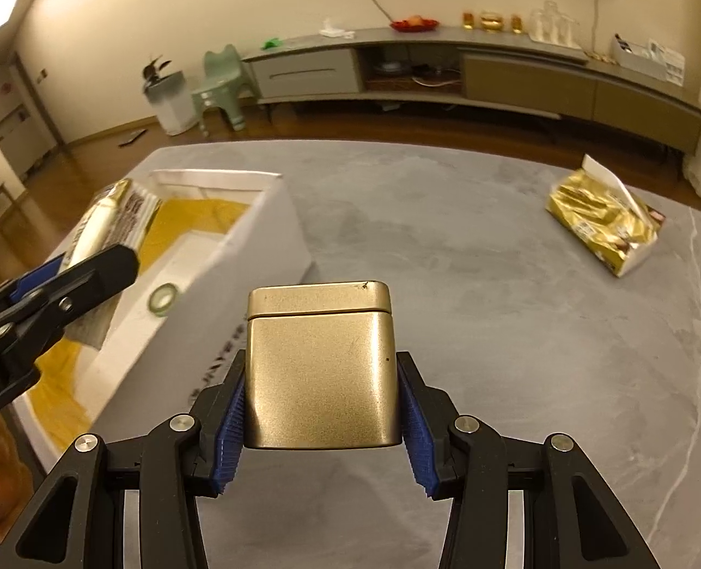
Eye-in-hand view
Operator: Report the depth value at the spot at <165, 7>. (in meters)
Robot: about 1.485 metres
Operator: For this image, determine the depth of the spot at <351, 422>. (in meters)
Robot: about 0.088 metres
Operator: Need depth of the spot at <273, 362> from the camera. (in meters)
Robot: about 0.096 metres
